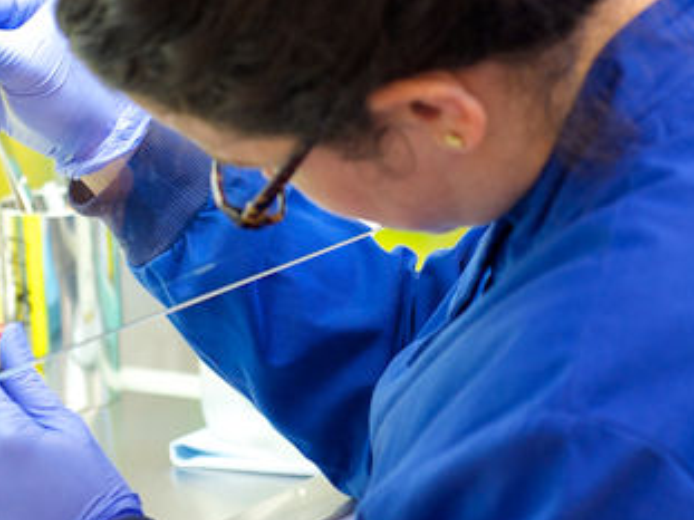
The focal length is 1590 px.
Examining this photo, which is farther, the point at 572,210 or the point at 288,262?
the point at 288,262

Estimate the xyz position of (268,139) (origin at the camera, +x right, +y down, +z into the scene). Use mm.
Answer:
(-45, -69, 910)

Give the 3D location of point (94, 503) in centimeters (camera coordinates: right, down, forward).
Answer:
(-19, 18, 118)

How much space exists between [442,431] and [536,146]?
181 millimetres

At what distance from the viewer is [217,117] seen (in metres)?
0.89

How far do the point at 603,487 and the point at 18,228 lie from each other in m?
0.72

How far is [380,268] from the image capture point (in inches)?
55.4

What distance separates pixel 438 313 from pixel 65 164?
0.34 metres

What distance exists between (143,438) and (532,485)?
77cm

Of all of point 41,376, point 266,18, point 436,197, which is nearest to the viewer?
point 266,18

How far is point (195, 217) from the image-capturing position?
131cm

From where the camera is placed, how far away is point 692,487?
82 cm

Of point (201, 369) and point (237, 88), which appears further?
point (201, 369)

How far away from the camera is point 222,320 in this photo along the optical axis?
1.33m

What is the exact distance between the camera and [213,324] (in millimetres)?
1334

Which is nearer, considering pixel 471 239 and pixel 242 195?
pixel 242 195

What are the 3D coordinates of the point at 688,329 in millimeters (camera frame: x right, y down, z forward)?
(178, 36, 842)

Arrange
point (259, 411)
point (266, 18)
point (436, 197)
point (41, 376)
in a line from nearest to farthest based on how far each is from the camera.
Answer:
point (266, 18) < point (436, 197) < point (41, 376) < point (259, 411)

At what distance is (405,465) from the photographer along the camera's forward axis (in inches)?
36.0

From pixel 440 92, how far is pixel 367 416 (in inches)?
21.7

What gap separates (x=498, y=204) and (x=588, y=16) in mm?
129

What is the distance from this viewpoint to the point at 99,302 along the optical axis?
4.56ft

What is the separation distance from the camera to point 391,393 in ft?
3.49
